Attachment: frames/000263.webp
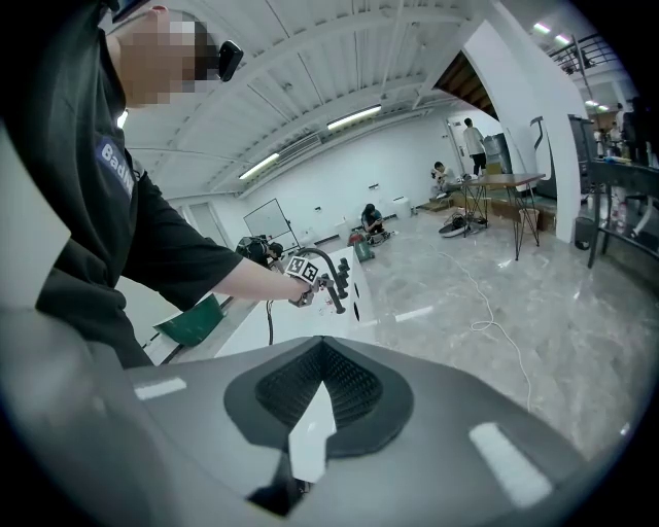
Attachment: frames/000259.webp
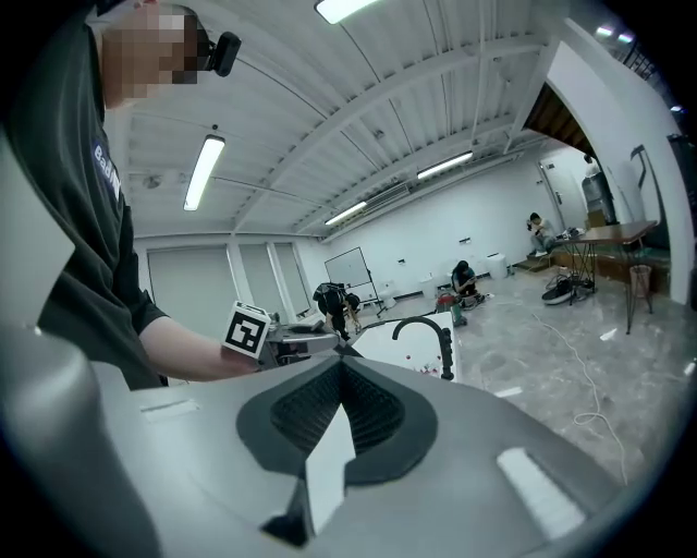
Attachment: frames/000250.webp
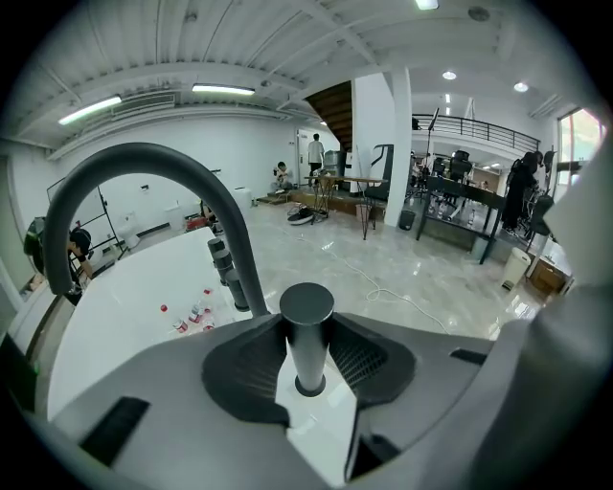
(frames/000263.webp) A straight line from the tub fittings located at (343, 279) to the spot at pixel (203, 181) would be 14.4 ft long.
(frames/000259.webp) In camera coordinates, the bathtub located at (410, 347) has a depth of 4.2 ft.
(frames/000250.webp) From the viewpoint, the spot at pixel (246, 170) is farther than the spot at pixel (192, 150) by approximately 3.7 ft.
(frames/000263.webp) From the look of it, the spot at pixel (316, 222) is 16.1 ft from the camera.
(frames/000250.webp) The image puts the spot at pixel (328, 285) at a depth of 3.8 ft.
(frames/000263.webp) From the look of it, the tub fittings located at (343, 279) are 2.8 ft from the camera.
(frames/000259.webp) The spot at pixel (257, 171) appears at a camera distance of 6.6 ft.
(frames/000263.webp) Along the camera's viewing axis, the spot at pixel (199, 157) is 7.0 ft out.
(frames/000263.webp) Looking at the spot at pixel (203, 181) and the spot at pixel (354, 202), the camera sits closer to the spot at pixel (203, 181).
